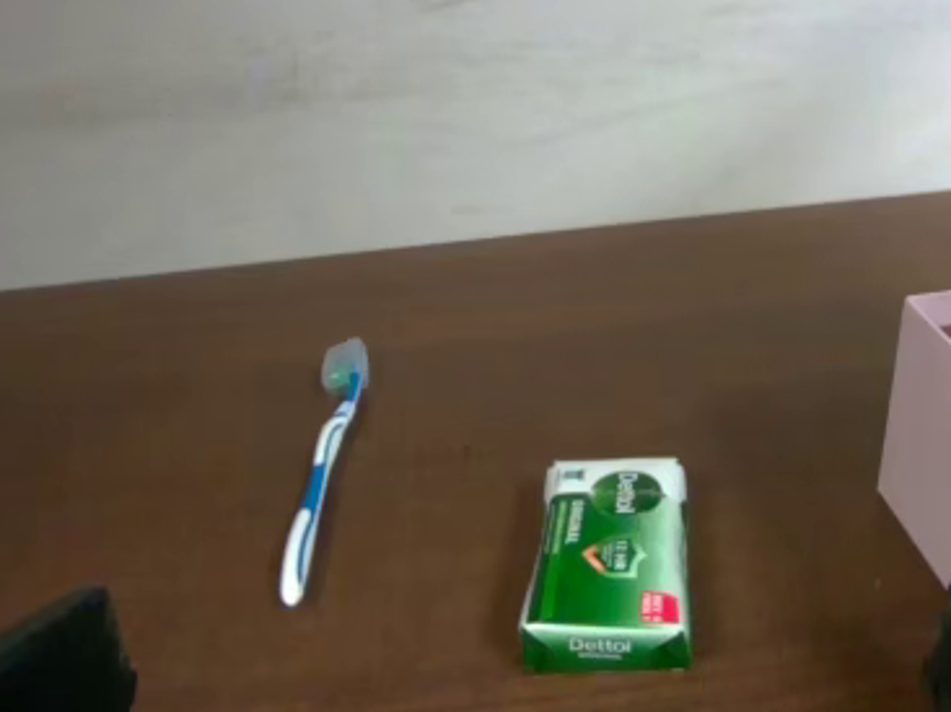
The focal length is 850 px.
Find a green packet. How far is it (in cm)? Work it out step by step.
Position in the image: (605, 607)
Edges: (538, 567), (685, 563)
Size in the image = sqrt((685 - 538)**2 + (567 - 563)**2) = 147 px
Physical size ~ 5.2 cm
Distance = focal length * physical size / size in the image = 850 * 5.2 / 147 = 30.1 cm
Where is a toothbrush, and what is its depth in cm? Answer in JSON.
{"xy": [345, 371], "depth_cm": 46.2}
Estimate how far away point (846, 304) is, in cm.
49.0
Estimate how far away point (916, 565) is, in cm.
31.5
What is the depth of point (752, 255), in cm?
55.8
